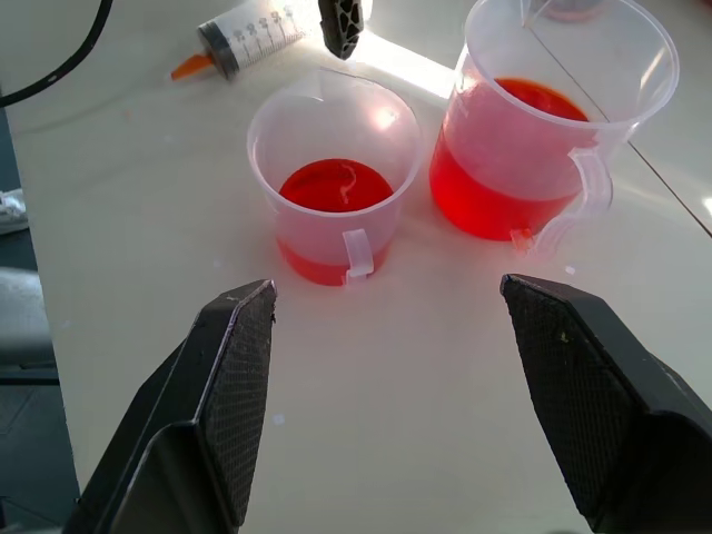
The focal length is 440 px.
Prompt: Estimate depth: the spot at (174,98). (in millimetres)
Response: 302

Prompt: Estimate depth: the spot at (493,228). (in millimetres)
Response: 253

Prompt: Estimate depth: the spot at (604,191). (in millimetres)
Response: 177

Prompt: Estimate depth: the spot at (65,117). (in millimetres)
Response: 292

Prompt: Estimate depth: the spot at (666,86). (in millimetres)
Response: 187

Prompt: Estimate depth: the spot at (206,96). (in millimetres)
Response: 303

Prompt: Please determine how far apart the spot at (493,228) and the spot at (65,315) are. (in millimetres)
Response: 248

Prompt: quick q: the spot at (65,315) under 500 millimetres from the cam? Write 1 for yes and 0 for no.
Response: 1

